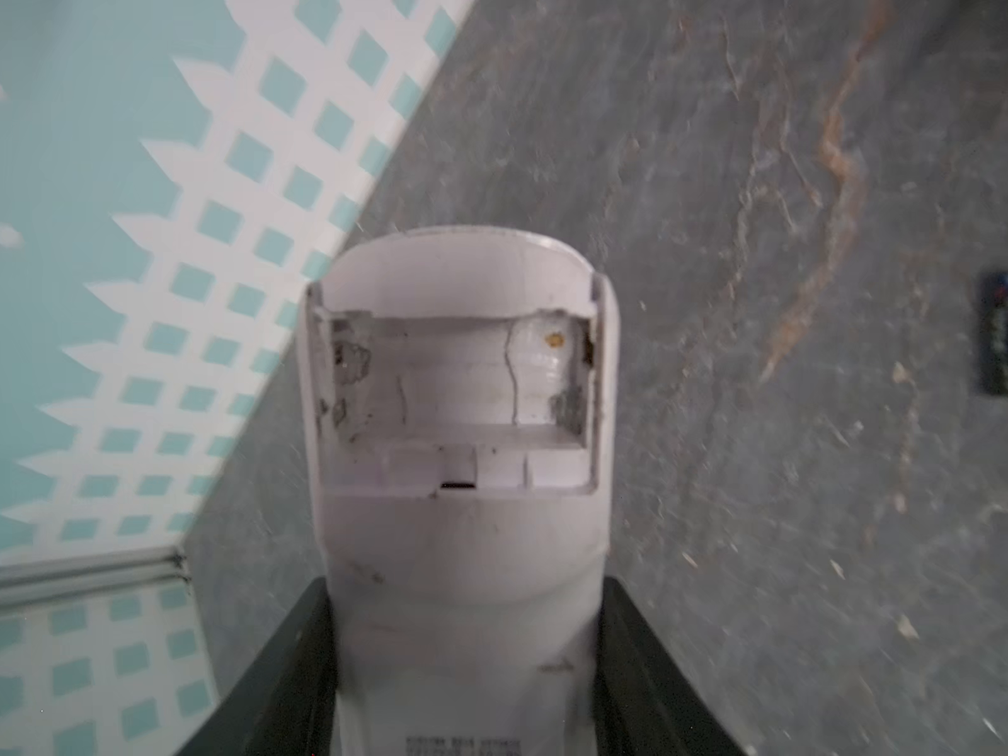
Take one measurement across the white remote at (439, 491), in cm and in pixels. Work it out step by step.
Real size ≈ 5.6 cm
Endpoints: (310, 491), (611, 491)
Apparent size = 611 − 310 = 301 px
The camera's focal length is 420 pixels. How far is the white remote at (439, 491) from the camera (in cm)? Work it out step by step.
Depth = focal length × real size ÷ apparent size = 420 × 5.6 ÷ 301 = 7.8 cm
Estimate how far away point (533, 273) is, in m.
0.07
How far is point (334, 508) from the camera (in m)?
0.08
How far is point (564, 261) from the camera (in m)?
0.07
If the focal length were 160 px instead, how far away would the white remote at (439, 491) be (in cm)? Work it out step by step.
Depth = focal length × real size ÷ apparent size = 160 × 5.6 ÷ 301 = 3.0 cm
